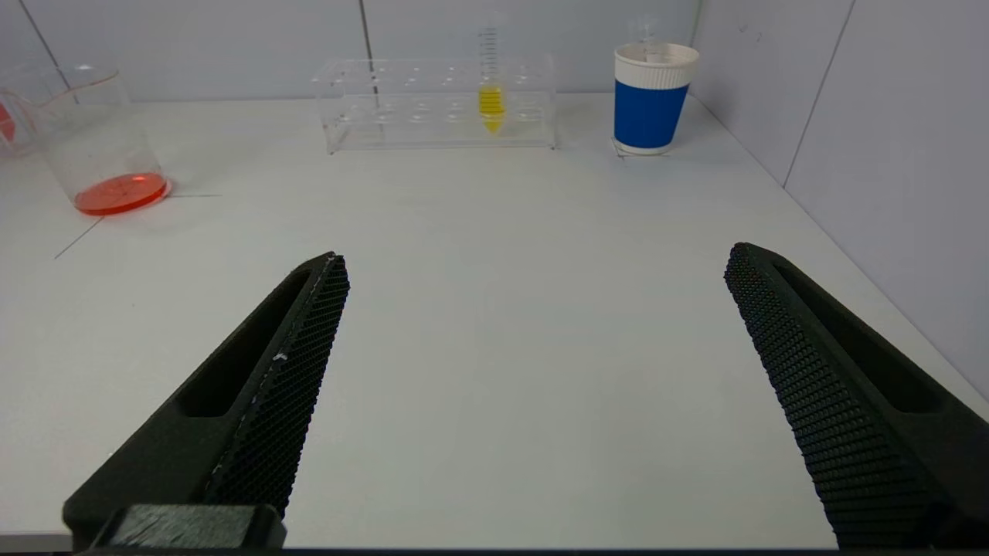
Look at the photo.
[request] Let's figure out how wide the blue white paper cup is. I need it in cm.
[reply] 6.3 centimeters
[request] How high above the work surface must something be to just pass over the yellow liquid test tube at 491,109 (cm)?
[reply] 7.6 centimeters
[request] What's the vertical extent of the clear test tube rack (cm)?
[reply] 4.0 centimeters
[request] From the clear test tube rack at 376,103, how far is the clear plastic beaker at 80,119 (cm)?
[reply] 25.7 centimeters
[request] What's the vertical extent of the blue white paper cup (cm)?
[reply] 8.9 centimeters
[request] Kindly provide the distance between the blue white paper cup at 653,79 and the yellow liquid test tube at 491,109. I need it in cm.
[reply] 15.6 centimeters
